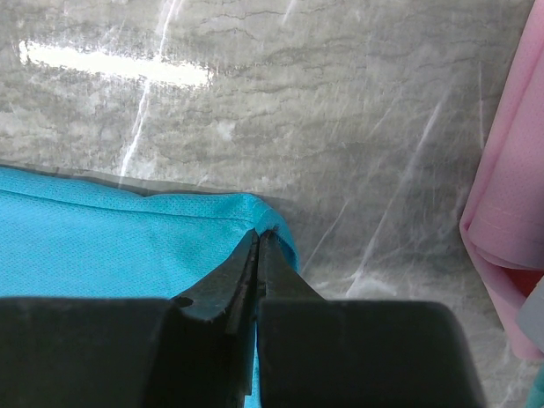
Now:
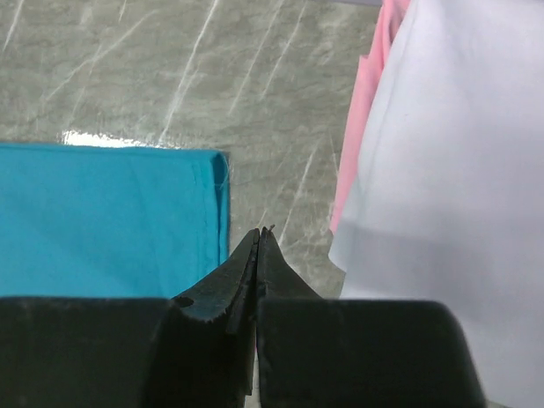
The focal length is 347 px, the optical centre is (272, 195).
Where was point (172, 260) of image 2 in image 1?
[190, 279]
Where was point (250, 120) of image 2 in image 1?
[325, 34]
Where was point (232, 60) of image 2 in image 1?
out of view
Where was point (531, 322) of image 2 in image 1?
out of view
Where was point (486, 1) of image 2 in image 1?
out of view
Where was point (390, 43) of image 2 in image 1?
out of view
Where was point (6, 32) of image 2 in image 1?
out of view
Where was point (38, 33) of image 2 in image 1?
out of view
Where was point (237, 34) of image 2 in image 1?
out of view
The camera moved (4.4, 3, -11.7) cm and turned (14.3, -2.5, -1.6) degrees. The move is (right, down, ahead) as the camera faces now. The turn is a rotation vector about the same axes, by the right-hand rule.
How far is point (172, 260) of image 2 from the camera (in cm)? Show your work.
In image 1: (190, 279)
Lens distortion: small
With the camera's turn undone = (190, 279) rotated by (-14.3, 2.5, 1.6) degrees = (195, 375)
Parallax in y = 375 - 260 = 115 px
Pixels from centre = 375 - 195 = 180 px
Depth = (focal length · move down - pixels from centre · move ahead) / parallax = (347 · 3 - 180 · (-11.7)) / 115 = (1041 - (-2106)) / 115 = 3147 / 115 = 27.4 cm
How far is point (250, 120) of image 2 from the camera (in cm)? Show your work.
In image 1: (325, 34)
Lens distortion: small
With the camera's turn undone = (325, 34) rotated by (-14.3, 2.5, 1.6) degrees = (339, 131)
Parallax in x = 339 - 250 = 89 px
Pixels from centre = 339 - 272 = 67 px
Depth = (focal length · move right - pixels from centre · move ahead) / parallax = (347 · 4.4 - 67 · (-11.7)) / 89 = (1526.8 - (-783.9)) / 89 = 2310.7 / 89 = 26.0 cm
